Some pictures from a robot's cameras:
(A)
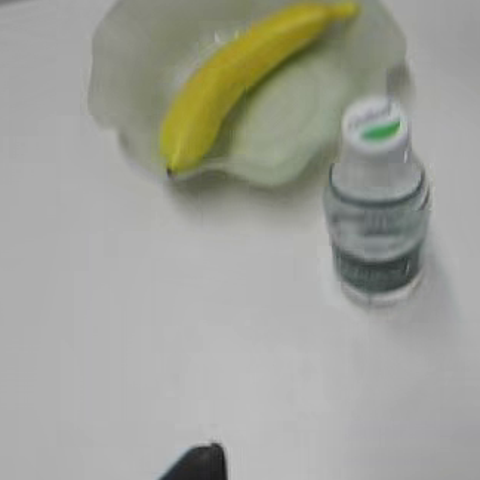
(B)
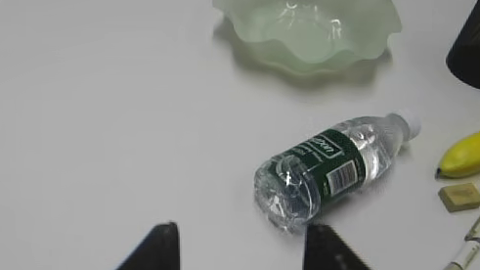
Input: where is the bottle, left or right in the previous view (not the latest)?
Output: right
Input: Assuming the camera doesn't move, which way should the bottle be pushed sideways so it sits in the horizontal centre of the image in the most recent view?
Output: left
